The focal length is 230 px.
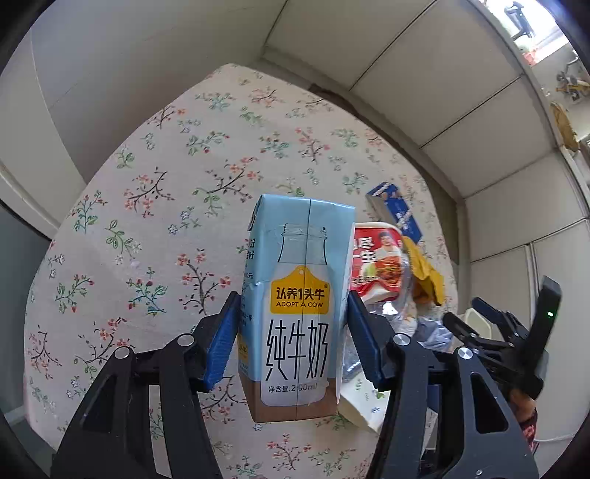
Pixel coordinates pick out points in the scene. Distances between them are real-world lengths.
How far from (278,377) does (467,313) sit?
1.609 ft

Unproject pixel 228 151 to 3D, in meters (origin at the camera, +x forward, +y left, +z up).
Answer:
(0.244, 0.078, 0.105)

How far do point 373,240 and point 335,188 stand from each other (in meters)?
0.093

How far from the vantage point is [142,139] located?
202 millimetres

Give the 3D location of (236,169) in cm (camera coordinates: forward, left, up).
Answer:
(24.2, 6.5, 8.0)

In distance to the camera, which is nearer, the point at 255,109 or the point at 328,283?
the point at 328,283

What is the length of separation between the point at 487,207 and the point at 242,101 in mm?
1139

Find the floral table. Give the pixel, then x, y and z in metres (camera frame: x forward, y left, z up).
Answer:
(166, 206), at (0.201, 0.129, 0.034)

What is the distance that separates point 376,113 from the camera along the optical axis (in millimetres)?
823

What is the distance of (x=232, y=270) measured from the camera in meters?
0.214

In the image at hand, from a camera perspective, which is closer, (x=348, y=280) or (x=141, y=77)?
(x=348, y=280)

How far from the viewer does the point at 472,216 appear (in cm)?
88.0

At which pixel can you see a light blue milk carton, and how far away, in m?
[299, 295], 0.098 m

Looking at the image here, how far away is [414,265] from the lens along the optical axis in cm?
26.2

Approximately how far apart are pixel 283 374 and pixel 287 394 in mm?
12

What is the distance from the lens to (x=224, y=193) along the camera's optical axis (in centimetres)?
23.2

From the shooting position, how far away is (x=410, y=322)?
0.835ft

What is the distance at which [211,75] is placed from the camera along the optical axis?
0.270 meters

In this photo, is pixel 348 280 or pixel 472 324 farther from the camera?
pixel 472 324
